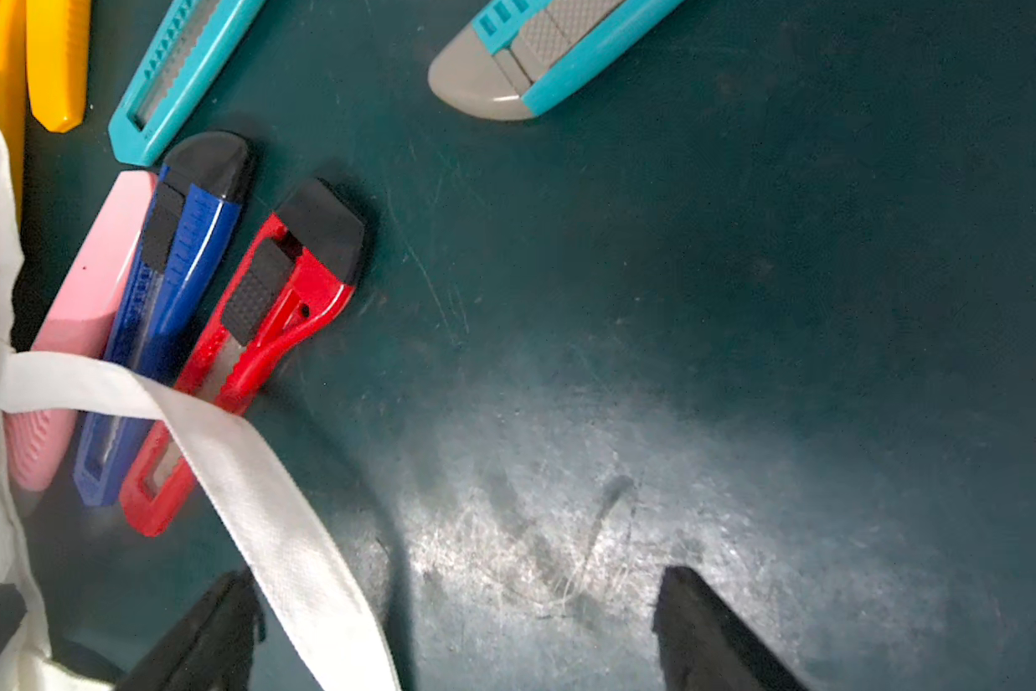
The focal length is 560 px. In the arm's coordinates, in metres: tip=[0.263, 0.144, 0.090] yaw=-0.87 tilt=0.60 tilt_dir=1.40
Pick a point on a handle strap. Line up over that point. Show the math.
Handle strap: at (253, 490)
Spot straight below the gripper: (549, 466)
Gap right in the image ≈ -0.087 m
Gap up in the image ≈ -0.010 m
Image right, in the arm's axes = (cos(yaw), sin(yaw)) = (cos(-0.87), sin(-0.87)) = (0.645, -0.764)
Image up, in the arm's axes = (-sin(yaw), cos(yaw)) = (0.764, 0.645)
Move = gap right · image right + gap up · image up = -0.087 · (0.645, -0.764) + (-0.010) · (0.764, 0.645) = (-0.064, 0.060) m
Goal = tip + move = (0.263, 0.144) + (-0.064, 0.060) = (0.199, 0.204) m
Length of the move = √((-0.064)² + 0.060²) = 0.088 m
Lined up before moving (within 0.02 m)? 0.088 ≥ 0.02, so no
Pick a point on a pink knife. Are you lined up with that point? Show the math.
Pink knife: at (95, 281)
Spot straight below the gripper: (549, 466)
Gap right in the image ≈ -0.185 m
Gap up in the image ≈ 0.050 m
Image right, in the arm's axes = (cos(yaw), sin(yaw)) = (cos(-0.87), sin(-0.87)) = (0.645, -0.764)
Image up, in the arm's axes = (-sin(yaw), cos(yaw)) = (0.764, 0.645)
Move = gap right · image right + gap up · image up = -0.185 · (0.645, -0.764) + 0.050 · (0.764, 0.645) = (-0.081, 0.174) m
Goal = tip + move = (0.263, 0.144) + (-0.081, 0.174) = (0.182, 0.318) m
Length of the move = √((-0.081)² + 0.174²) = 0.192 m
Lined up (within 0.02 m)? 0.192 ≥ 0.02, so no
